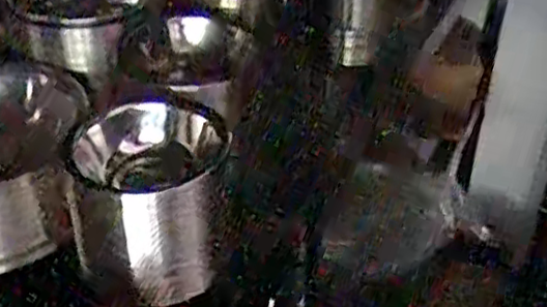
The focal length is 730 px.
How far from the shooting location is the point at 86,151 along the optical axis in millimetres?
518

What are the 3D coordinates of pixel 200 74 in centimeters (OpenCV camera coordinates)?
(-6.5, -7.0, 64.3)

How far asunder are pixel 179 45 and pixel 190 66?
0.067 ft

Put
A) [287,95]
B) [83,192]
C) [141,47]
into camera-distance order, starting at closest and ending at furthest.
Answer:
[83,192], [287,95], [141,47]

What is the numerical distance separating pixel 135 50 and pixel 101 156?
0.17m

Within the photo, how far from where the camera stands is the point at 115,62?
678mm

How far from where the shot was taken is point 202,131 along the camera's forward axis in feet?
1.79

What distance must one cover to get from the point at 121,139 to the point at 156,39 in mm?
144

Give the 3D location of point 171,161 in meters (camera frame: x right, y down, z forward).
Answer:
(-0.077, 0.006, 0.552)

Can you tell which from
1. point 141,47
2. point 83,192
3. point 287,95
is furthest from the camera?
point 141,47

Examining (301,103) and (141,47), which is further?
(141,47)

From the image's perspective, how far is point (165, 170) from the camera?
1.802 feet

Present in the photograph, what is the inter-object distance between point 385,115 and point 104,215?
0.702 ft

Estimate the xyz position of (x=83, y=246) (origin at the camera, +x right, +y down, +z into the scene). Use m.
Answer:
(-0.140, 0.069, 0.538)

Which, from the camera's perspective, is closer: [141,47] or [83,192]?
[83,192]

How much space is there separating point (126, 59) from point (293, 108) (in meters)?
0.19

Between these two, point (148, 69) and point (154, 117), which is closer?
point (154, 117)

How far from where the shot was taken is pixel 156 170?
0.55m

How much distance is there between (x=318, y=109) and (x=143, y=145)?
0.441ft

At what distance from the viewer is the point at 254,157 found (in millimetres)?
580

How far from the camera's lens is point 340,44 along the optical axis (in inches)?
18.28

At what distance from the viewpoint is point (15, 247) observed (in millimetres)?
589

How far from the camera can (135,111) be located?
1.792 feet
